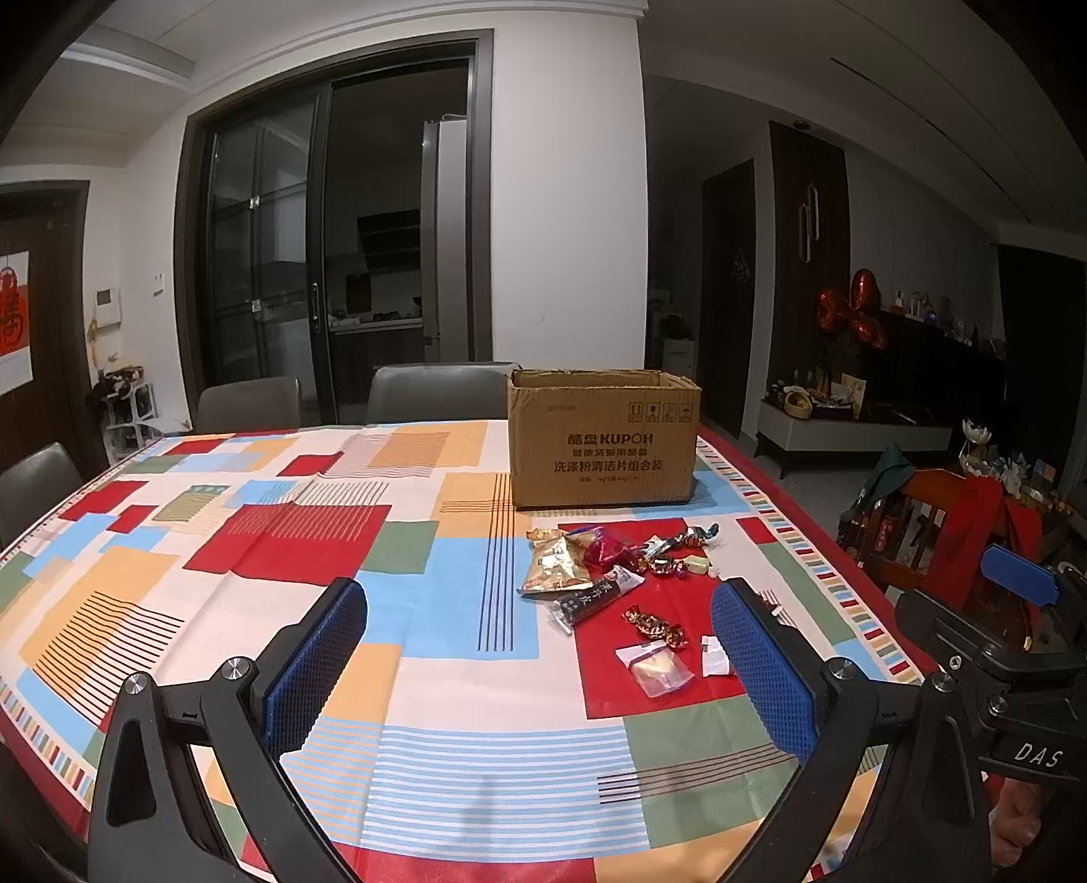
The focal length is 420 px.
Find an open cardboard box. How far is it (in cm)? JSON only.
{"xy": [603, 439], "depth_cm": 49.0}
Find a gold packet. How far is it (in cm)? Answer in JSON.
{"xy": [554, 568], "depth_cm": 37.4}
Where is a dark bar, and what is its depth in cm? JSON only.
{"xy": [595, 598], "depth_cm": 35.2}
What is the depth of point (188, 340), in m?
1.435
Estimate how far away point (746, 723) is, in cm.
23.0
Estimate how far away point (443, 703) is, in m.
0.261
